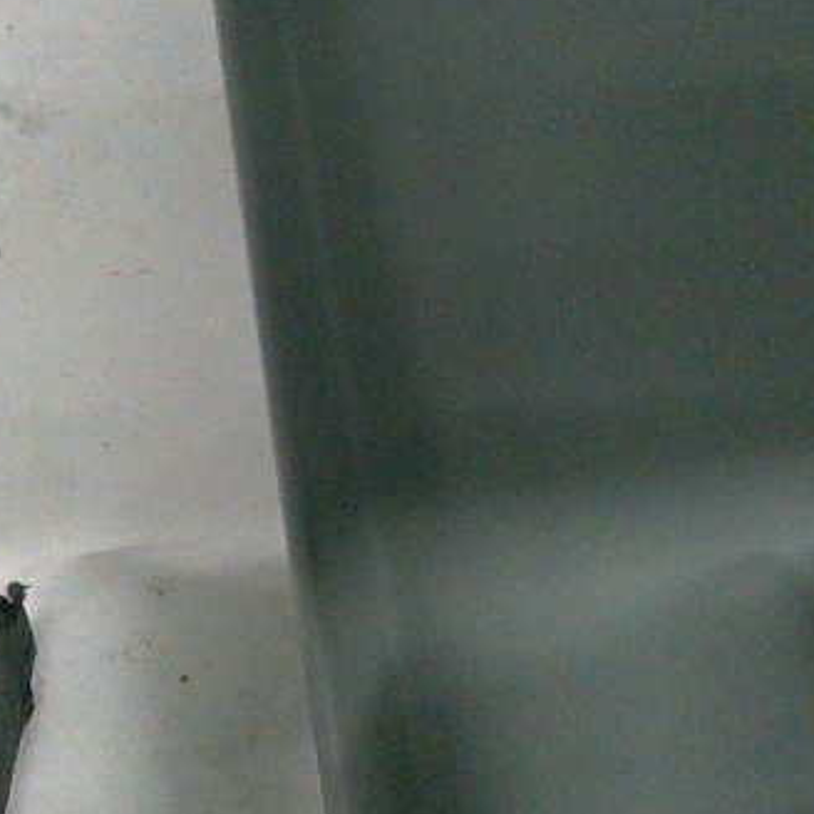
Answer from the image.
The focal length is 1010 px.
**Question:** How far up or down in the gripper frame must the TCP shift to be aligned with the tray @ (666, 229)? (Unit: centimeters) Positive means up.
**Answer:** 2.5

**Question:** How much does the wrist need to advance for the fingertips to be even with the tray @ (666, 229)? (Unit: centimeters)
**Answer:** 4.3

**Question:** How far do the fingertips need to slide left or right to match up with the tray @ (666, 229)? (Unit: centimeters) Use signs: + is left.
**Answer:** -3.3

